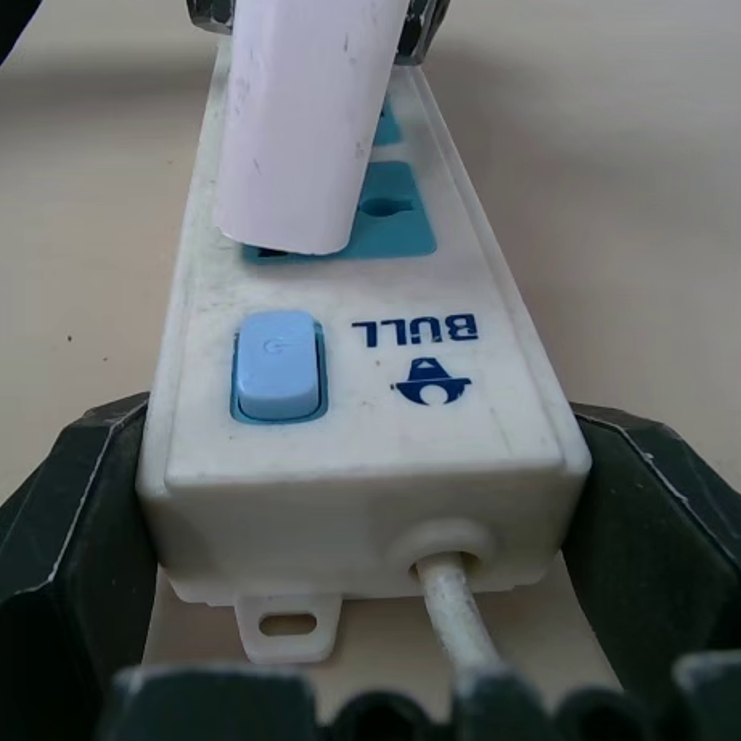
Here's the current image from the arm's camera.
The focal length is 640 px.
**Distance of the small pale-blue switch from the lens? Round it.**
0.08 metres

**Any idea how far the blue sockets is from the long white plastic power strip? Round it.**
0.05 metres

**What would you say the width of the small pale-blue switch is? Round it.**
0.01 metres

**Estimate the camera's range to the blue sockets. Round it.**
0.12 metres

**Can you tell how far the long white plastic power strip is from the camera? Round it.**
0.08 metres

